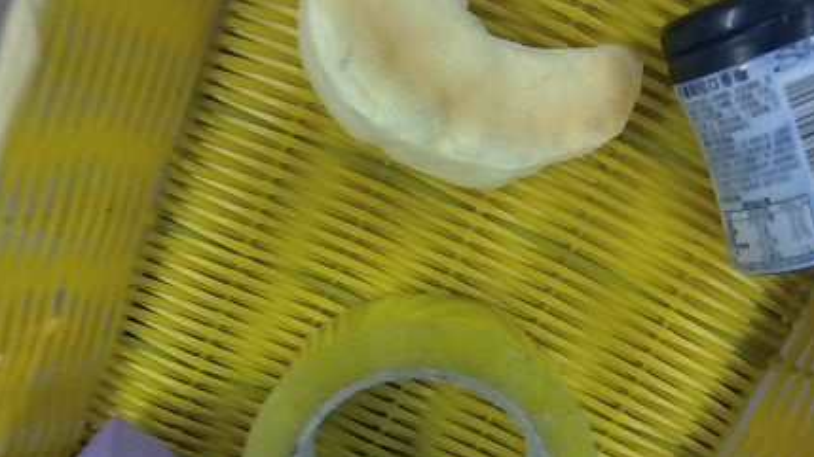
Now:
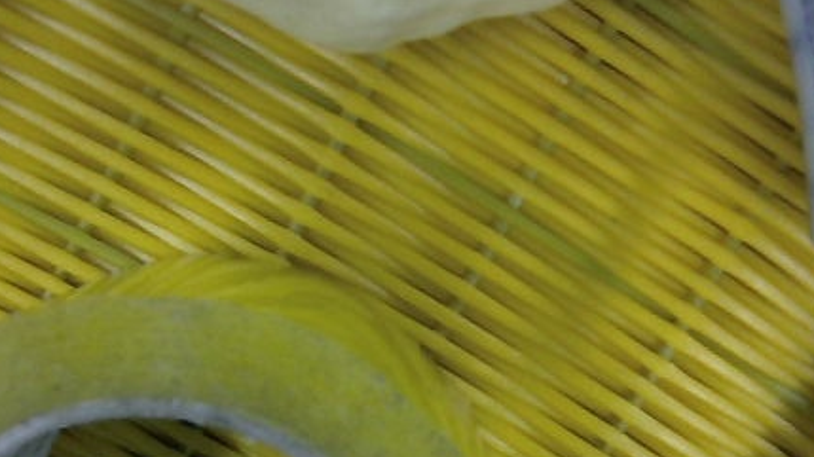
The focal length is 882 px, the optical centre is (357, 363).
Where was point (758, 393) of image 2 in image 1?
[720, 342]
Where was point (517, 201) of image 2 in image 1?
[573, 248]
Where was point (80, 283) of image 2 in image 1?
[333, 313]
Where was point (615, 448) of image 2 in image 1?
[641, 380]
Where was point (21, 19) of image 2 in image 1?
[299, 177]
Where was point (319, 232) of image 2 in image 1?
[465, 275]
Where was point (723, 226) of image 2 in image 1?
[690, 252]
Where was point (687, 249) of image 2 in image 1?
[671, 266]
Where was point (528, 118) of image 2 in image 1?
[576, 204]
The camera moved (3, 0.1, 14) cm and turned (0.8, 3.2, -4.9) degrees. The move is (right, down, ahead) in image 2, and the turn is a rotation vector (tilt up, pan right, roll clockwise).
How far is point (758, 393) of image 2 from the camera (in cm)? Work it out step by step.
In image 1: (720, 342)
Lens distortion: small
Without the rotation = (720, 342) rotated by (-0.8, -3.2, 4.9) degrees = (664, 383)
Parallax in x = 664 - 758 = -94 px
Pixels from centre = 664 - 357 = 307 px
Depth = (focal length * move right - pixels from centre * move ahead) / parallax = (882 * 3 - 307 * 14) / (-94) = (2646 - 4298) / (-94) = -1652 / (-94) = 17.6 cm
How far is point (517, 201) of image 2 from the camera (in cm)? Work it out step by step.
In image 1: (573, 248)
Lens distortion: small
Without the rotation = (573, 248) rotated by (-0.8, -3.2, 4.9) degrees = (530, 278)
Parallax in y = 278 - 201 = 77 px
Pixels from centre = 278 - 363 = -85 px
Depth = (focal length * move down - pixels from centre * move ahead) / parallax = (882 * 0.1 - (-85) * 14) / 77 = (88.2 - (-1190)) / 77 = 1278.2 / 77 = 16.6 cm
